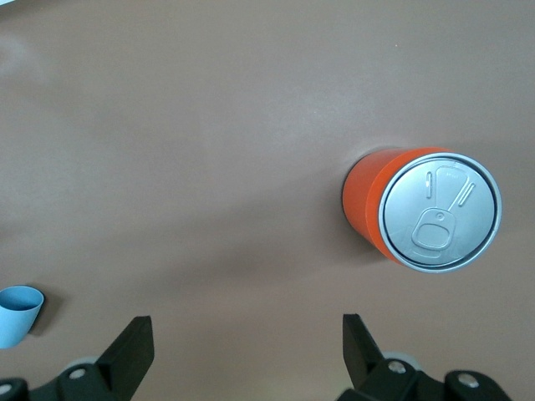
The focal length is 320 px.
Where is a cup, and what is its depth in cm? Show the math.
Position in the image: (21, 301)
Edges: (22, 286), (22, 339)
Span in pixels = 339 − 286 = 53 px
Physical span ≈ 11.1 cm
Depth = focal length × physical span ÷ span in pixels = 320 × 11.1 ÷ 53 = 67.0 cm
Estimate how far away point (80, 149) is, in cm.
63.9
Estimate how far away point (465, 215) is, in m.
0.43
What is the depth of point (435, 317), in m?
0.67
